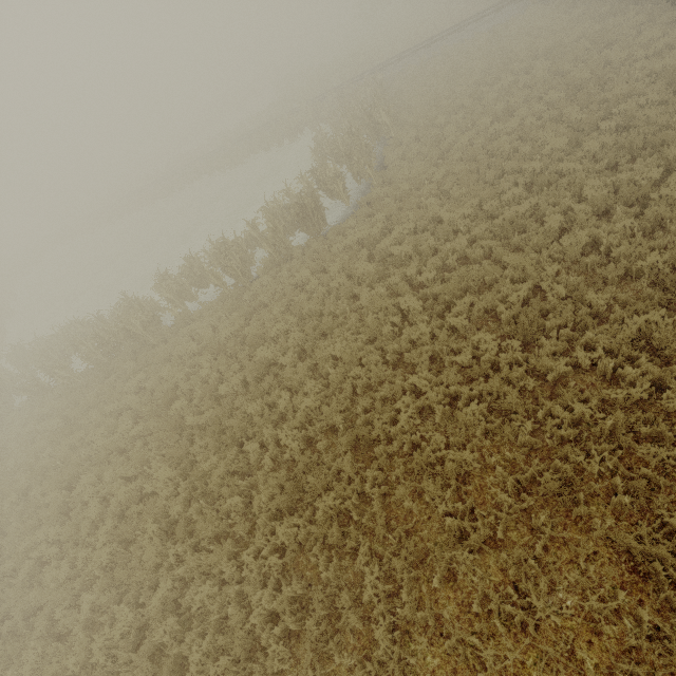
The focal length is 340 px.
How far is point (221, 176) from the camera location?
34250 millimetres

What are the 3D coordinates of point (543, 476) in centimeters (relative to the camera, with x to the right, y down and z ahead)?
(342, 231, 562)

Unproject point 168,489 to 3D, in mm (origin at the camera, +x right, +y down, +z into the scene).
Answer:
(-4565, 4081, 9102)

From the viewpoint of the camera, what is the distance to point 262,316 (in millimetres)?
12594

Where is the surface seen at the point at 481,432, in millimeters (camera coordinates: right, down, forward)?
(2878, 1901, 6797)

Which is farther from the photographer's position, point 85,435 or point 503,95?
point 503,95

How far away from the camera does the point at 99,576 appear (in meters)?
8.84

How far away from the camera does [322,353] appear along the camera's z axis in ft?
32.5

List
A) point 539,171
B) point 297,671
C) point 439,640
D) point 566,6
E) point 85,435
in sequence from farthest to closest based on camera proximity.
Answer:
point 566,6 > point 85,435 > point 539,171 > point 297,671 > point 439,640

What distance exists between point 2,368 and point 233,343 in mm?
20727

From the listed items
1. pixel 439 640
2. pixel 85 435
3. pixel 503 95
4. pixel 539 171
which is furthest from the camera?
pixel 503 95

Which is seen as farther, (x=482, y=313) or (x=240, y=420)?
(x=240, y=420)

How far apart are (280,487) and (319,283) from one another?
7.54 meters

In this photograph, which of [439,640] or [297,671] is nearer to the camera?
[439,640]

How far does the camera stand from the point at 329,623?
5.99m

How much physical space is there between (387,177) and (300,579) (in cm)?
1545

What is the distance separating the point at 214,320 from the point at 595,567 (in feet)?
44.5

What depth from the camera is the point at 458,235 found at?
1076 cm

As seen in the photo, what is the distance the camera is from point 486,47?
813 inches

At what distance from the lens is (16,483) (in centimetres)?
1252

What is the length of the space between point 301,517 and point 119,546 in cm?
533

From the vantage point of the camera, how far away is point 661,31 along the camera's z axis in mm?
13266
